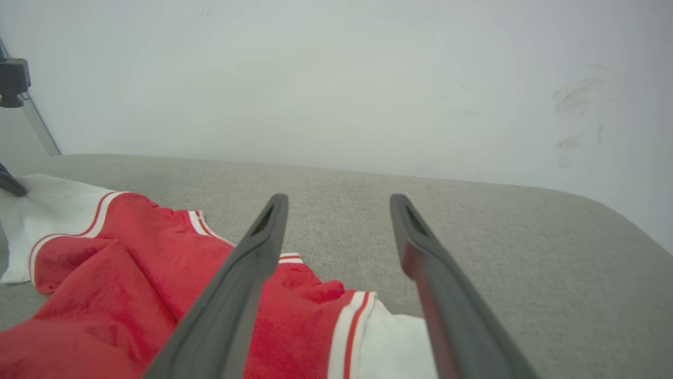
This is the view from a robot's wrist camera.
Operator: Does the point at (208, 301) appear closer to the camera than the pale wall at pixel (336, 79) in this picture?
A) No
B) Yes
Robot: B)
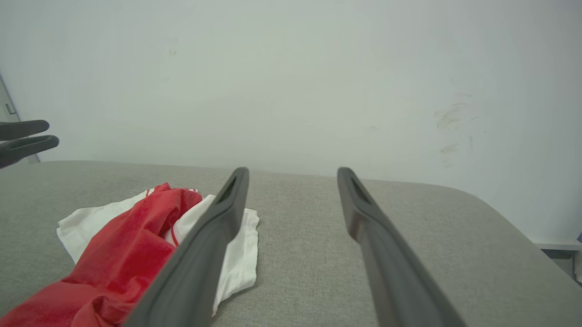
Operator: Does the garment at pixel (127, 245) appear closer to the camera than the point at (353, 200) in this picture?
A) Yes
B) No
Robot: B)
